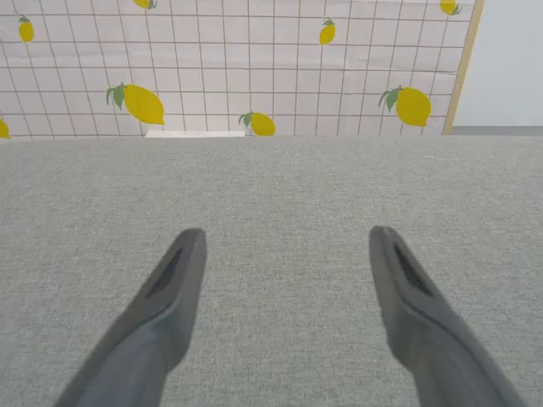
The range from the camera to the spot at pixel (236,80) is 901 mm.
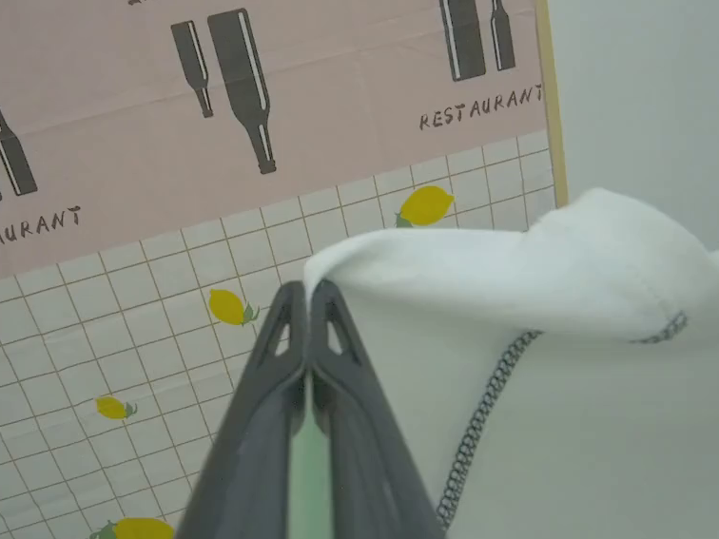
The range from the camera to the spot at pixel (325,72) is 547 mm.
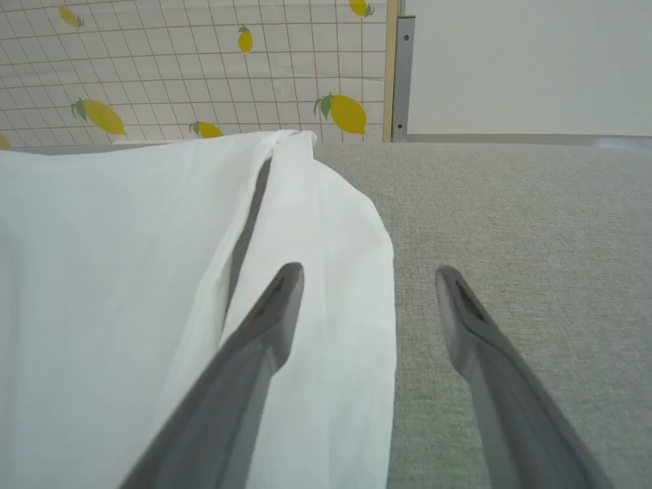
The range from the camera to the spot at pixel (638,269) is 151 mm.
